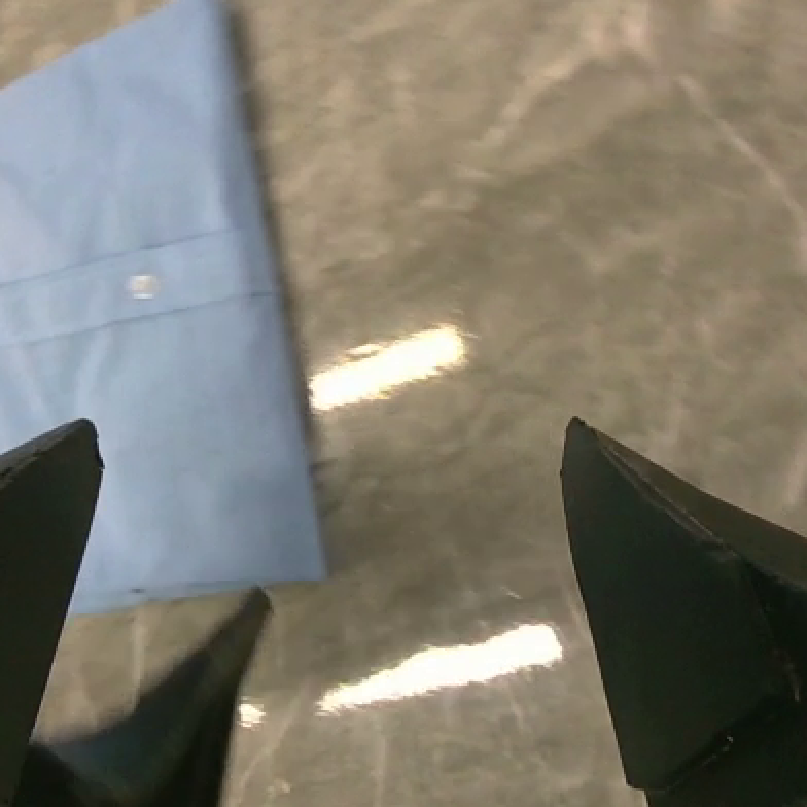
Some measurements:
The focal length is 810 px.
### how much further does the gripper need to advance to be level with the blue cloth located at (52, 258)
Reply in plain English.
Moving straight along its axis, the tool tip reaches the level of the blue cloth located at (52, 258) after 19.1 centimetres.

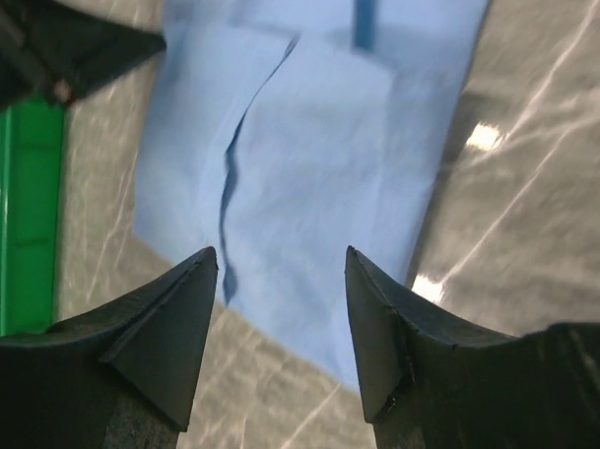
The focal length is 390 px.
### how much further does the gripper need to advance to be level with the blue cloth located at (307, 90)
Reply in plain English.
Moving straight along its axis, the tool tip reaches the level of the blue cloth located at (307, 90) after 9.7 centimetres.

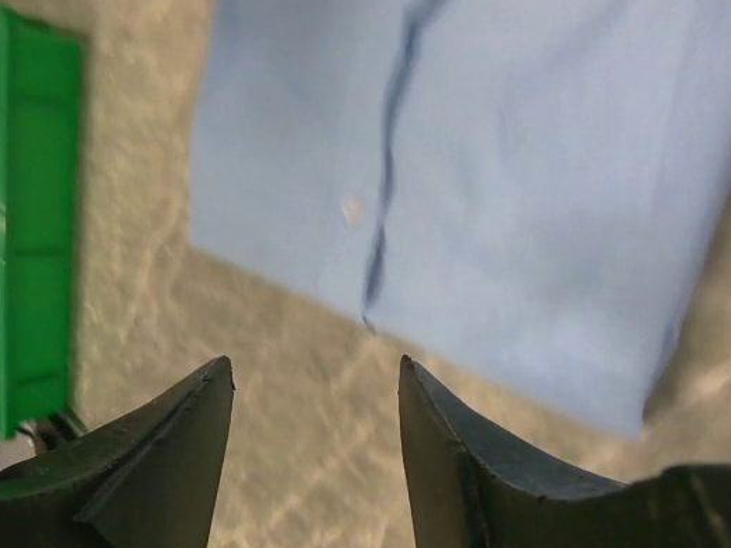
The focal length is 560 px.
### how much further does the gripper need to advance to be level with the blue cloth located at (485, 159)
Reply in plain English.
Moving straight along its axis, the tool tip reaches the level of the blue cloth located at (485, 159) after 9.1 centimetres.

